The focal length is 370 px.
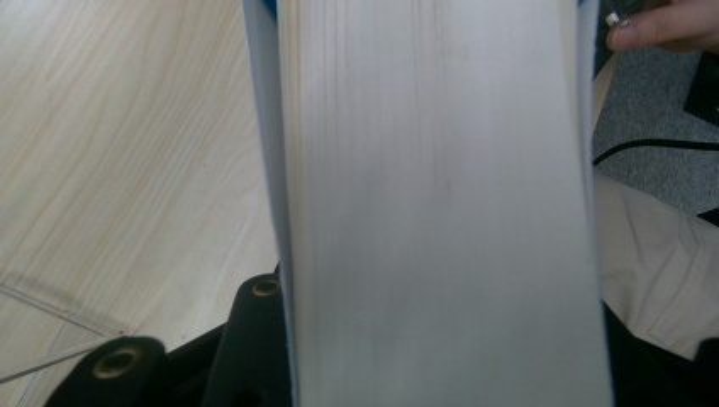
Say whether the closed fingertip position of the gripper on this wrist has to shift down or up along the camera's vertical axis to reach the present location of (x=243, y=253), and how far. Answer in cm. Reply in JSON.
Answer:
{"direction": "down", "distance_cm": 3.0}

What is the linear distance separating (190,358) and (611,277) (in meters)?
0.408

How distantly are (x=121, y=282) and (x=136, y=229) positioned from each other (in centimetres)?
4.0

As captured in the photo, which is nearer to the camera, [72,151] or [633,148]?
[72,151]

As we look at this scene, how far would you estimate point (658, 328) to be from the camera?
1.162ft

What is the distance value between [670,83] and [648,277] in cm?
109.3

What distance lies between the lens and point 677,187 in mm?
1068

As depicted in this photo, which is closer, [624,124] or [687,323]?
[687,323]

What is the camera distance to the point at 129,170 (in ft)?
0.931

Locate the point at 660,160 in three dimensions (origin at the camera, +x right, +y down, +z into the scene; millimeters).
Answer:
(887, -129, 1076)

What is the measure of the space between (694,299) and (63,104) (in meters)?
0.588

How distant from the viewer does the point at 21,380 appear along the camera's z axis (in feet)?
0.838

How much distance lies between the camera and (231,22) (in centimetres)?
31.0

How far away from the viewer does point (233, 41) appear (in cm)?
30.7

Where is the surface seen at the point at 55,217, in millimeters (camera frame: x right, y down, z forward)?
(-229, 11, 274)

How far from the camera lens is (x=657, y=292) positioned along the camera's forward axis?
358mm

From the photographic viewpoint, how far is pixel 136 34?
11.88 inches

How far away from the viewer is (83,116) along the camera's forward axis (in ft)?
0.944

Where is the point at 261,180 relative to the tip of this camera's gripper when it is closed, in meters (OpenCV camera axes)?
(-0.087, -0.026, 0.177)

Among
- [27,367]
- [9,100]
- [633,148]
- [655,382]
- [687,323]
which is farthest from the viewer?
[633,148]

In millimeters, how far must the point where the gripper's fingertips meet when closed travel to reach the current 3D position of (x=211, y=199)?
212

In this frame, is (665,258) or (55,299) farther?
(665,258)

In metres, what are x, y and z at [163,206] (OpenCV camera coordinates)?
(-0.151, 0.002, 0.281)

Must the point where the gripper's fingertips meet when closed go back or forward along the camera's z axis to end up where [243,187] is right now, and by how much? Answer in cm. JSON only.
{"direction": "forward", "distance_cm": 17.5}

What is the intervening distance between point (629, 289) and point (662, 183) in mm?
949

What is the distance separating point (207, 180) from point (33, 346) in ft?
0.547

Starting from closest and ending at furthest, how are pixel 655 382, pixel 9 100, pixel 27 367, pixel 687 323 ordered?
pixel 655 382 < pixel 27 367 < pixel 9 100 < pixel 687 323
